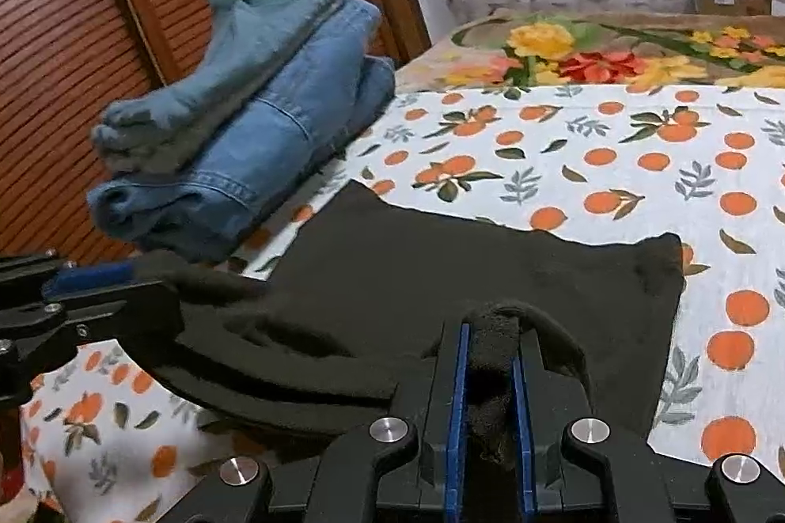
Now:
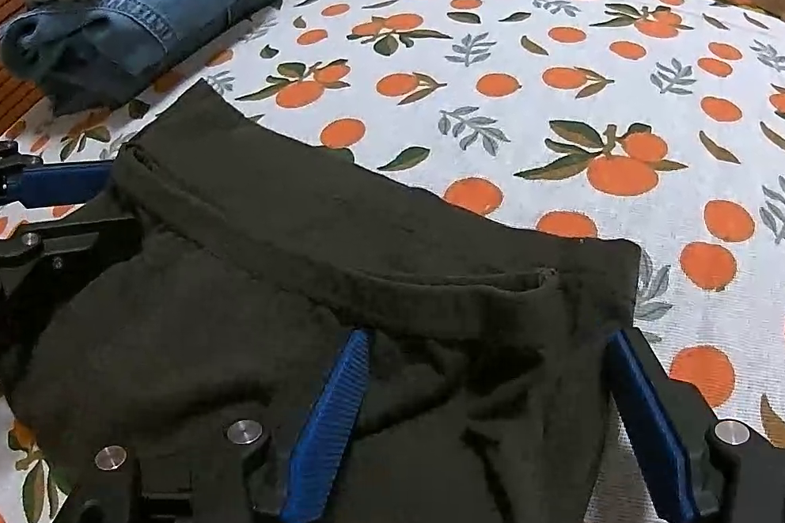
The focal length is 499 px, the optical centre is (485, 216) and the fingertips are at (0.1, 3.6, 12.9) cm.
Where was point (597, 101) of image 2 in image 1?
[632, 220]
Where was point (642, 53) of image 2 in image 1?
[667, 162]
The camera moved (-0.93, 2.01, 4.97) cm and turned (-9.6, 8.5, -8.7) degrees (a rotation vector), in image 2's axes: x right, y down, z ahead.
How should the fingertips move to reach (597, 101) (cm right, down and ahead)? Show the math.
In image 1: (632, 220)
Lens distortion: too large to triangulate
Depth ≈ 22.9 cm
Right of the camera ≈ 5.3 cm
Down from the camera ≈ -5.5 cm
From the fingertips = (right, down, depth) − fingertips = (5.3, -5.5, 22.9) − (0.1, 3.6, 12.9) = (5.2, -9.1, 10.0) cm
Between the fingers? no
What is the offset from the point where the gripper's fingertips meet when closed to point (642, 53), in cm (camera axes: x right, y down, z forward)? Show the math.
In image 1: (667, 162)
Lens distortion: too large to triangulate
Depth ≈ 26.2 cm
Right of the camera ≈ 8.9 cm
Down from the camera ≈ -9.3 cm
From the fingertips = (right, down, depth) − fingertips = (8.9, -9.3, 26.2) − (0.1, 3.6, 12.9) = (8.8, -12.9, 13.3) cm
Between the fingers? no
